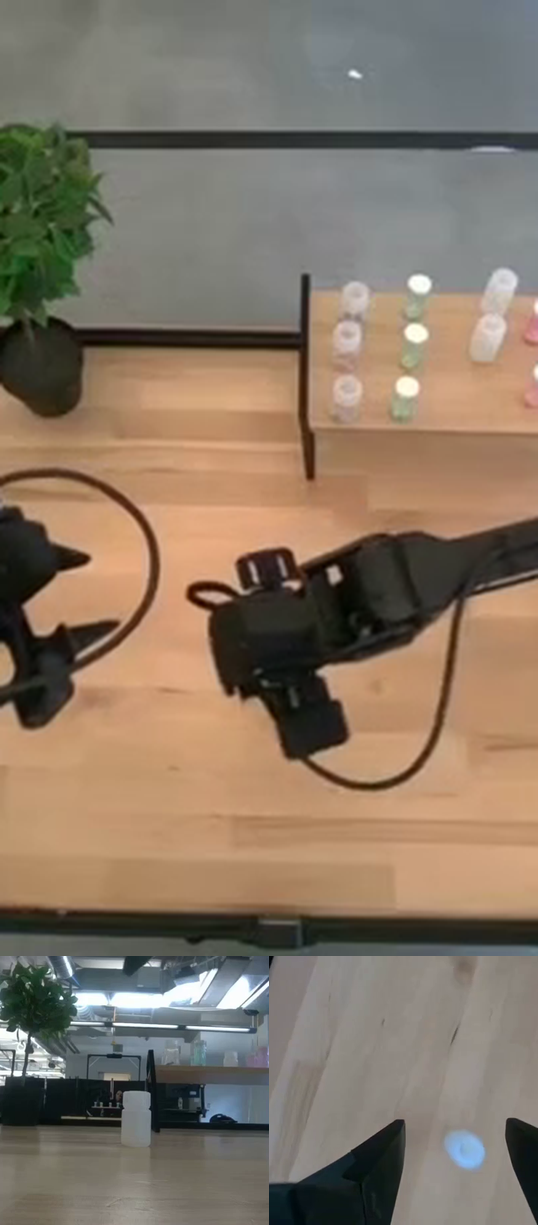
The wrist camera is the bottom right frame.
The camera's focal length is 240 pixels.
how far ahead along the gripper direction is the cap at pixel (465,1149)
Approximately 15.1 centimeters
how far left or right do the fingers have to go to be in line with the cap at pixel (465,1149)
Right by 2.6 centimeters
